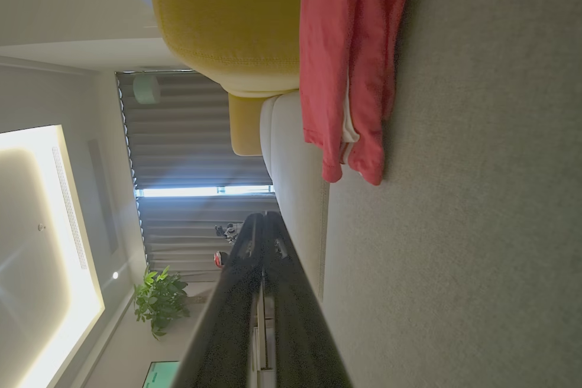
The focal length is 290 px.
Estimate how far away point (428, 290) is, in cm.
19.3
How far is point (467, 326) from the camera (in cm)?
16.2
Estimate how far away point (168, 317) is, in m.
3.565
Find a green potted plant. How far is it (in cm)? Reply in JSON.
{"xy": [161, 301], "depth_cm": 349.9}
